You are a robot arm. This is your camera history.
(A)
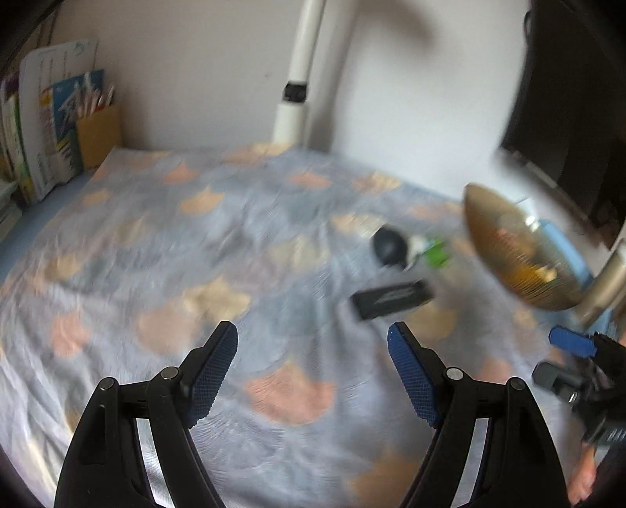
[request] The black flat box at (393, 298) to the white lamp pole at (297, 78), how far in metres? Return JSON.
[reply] {"estimate_m": 0.294}
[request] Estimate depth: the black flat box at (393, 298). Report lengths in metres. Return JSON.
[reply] {"estimate_m": 0.198}
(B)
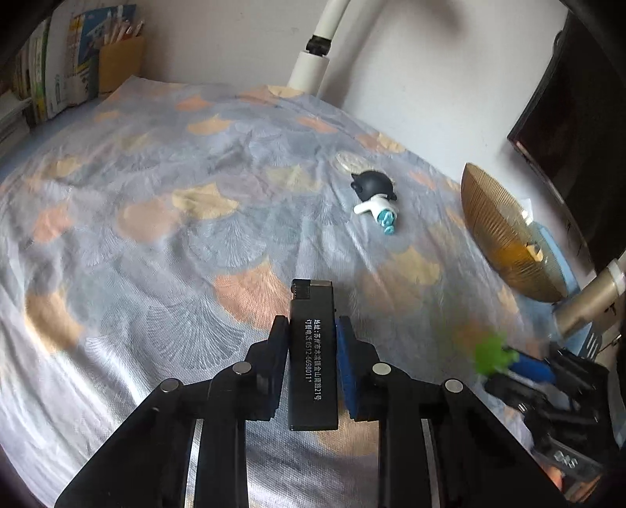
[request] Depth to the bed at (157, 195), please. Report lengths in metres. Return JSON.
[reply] {"estimate_m": 0.158}
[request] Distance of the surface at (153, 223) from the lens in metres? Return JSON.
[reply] {"estimate_m": 0.143}
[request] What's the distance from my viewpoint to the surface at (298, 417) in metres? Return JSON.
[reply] {"estimate_m": 0.094}
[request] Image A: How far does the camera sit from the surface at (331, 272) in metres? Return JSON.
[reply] {"estimate_m": 0.221}
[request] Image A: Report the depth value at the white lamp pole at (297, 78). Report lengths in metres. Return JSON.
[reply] {"estimate_m": 0.252}
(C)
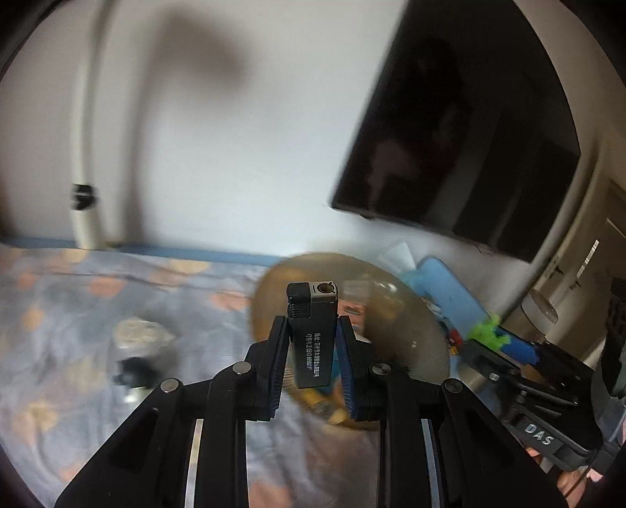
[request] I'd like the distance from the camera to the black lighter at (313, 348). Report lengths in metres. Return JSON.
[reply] {"estimate_m": 0.116}
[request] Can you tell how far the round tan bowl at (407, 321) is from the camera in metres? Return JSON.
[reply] {"estimate_m": 0.361}
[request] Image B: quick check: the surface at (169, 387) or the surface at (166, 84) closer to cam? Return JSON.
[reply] {"estimate": "surface at (169, 387)"}
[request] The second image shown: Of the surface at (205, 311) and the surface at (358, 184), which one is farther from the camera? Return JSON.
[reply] {"estimate": "surface at (358, 184)"}
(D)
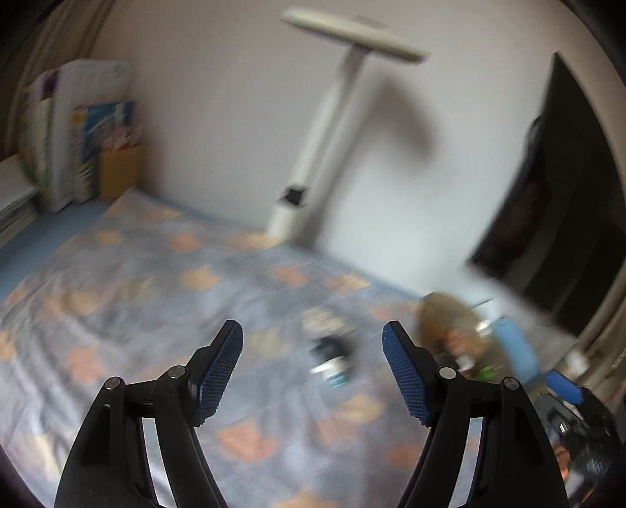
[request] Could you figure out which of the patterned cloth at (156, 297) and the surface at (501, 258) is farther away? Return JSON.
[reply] {"estimate": "surface at (501, 258)"}
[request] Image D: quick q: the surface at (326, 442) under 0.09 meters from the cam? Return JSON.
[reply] {"estimate": false}
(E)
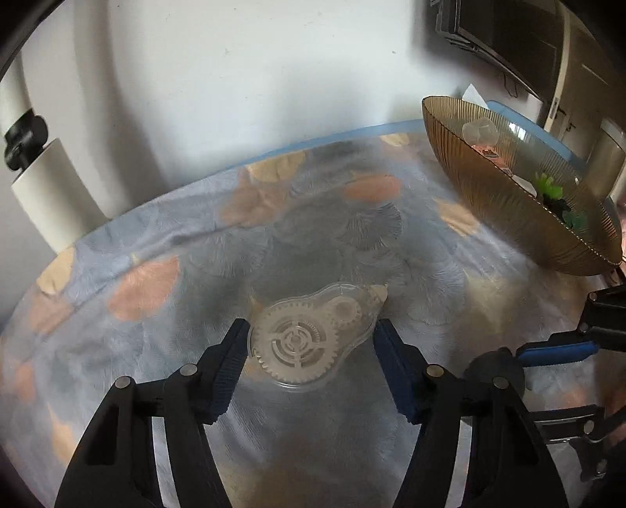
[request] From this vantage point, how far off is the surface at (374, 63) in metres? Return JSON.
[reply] {"estimate_m": 0.217}
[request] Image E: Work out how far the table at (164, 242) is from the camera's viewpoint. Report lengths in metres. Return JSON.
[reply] {"estimate_m": 0.134}
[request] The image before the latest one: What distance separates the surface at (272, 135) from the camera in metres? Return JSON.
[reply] {"estimate_m": 0.389}
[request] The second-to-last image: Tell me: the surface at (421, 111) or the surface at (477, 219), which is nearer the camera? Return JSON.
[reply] {"estimate": "surface at (421, 111)"}
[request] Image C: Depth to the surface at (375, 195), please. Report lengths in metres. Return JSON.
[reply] {"estimate_m": 0.301}
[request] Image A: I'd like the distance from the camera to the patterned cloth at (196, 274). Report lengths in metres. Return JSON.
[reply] {"estimate_m": 0.190}
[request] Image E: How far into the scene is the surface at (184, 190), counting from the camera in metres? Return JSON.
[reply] {"estimate_m": 0.144}
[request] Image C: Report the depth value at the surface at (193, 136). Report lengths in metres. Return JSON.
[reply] {"estimate_m": 0.277}
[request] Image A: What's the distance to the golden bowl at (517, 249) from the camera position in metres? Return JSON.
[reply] {"estimate_m": 0.186}
